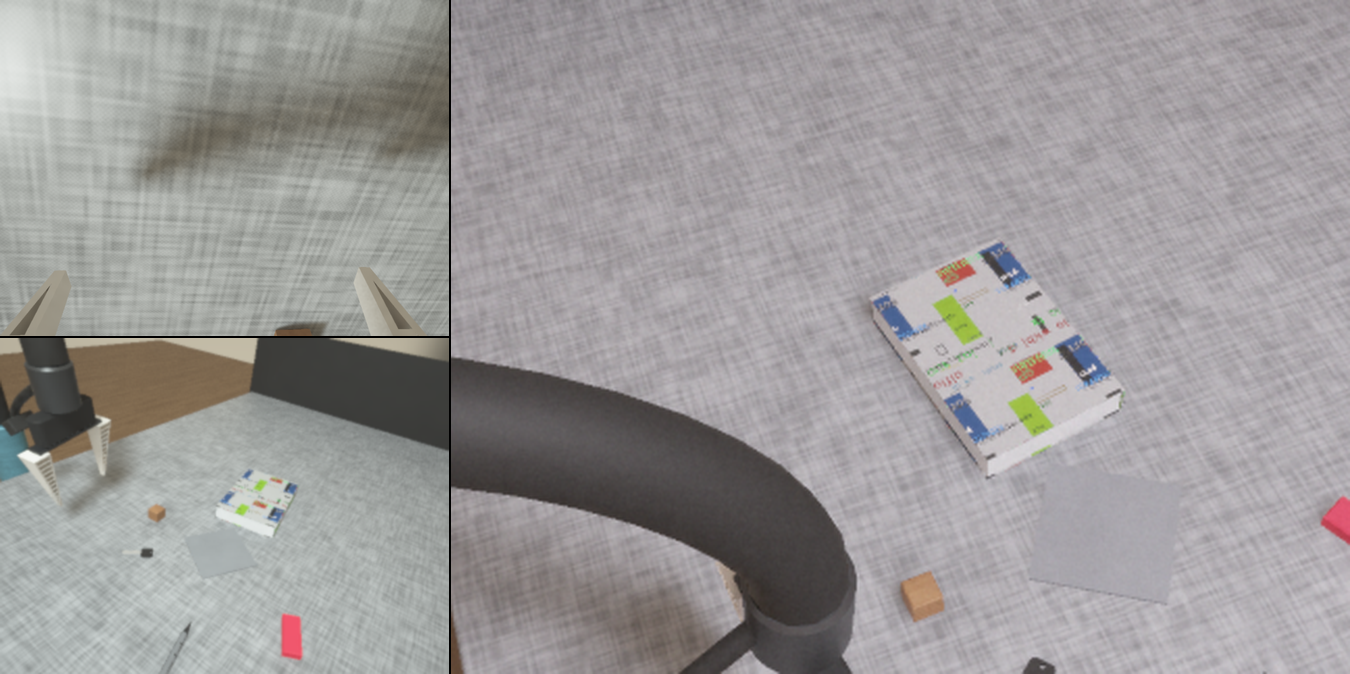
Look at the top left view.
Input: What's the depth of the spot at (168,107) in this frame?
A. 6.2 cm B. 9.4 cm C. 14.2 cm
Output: C. 14.2 cm
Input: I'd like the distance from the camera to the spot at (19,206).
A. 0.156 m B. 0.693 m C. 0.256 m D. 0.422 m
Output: A. 0.156 m
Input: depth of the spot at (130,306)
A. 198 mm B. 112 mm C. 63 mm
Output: A. 198 mm
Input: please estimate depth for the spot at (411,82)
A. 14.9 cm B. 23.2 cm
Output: A. 14.9 cm
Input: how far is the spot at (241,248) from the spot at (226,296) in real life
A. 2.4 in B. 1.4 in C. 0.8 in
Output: B. 1.4 in
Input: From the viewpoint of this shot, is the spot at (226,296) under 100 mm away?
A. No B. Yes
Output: A. No
